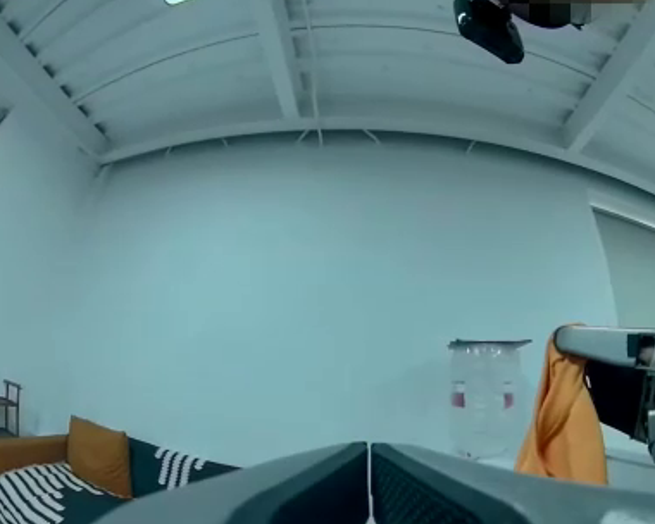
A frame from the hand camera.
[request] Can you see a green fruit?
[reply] no
[request] Give a pixel on any cloth, and its distance along the optical axis in cm.
[reply] [566, 428], 13 centimetres
